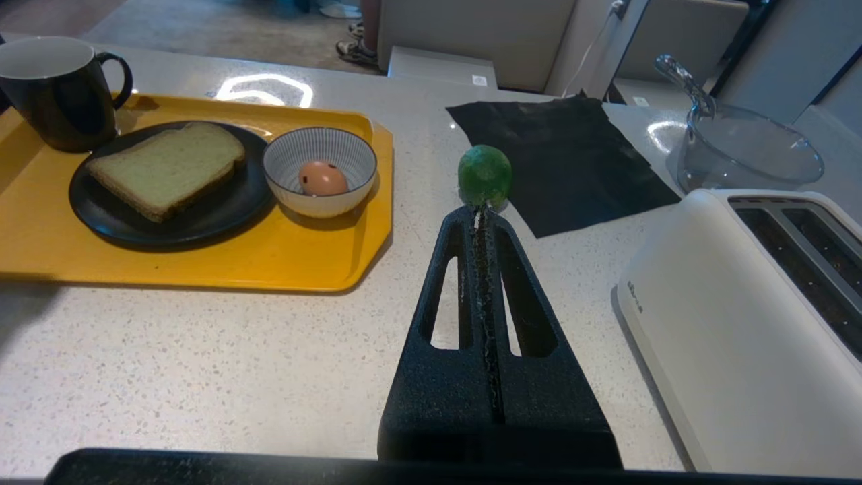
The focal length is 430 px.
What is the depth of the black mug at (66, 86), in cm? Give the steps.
Actual size: about 12.2 cm
Edges: (66, 37), (66, 151)
Apparent size = 151 - 37 = 114 px
Depth = focal length * actual size / apparent size = 430 * 12.2 / 114 = 46.0 cm
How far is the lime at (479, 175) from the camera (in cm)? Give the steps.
Actual size: about 6.3 cm
Edges: (457, 172), (511, 181)
Apparent size = sqrt((511 - 457)^2 + (181 - 172)^2) = 55 px
Depth = focal length * actual size / apparent size = 430 * 6.3 / 55 = 49.3 cm
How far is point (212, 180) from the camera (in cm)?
45.8
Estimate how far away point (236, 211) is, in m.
0.445
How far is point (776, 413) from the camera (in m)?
0.267
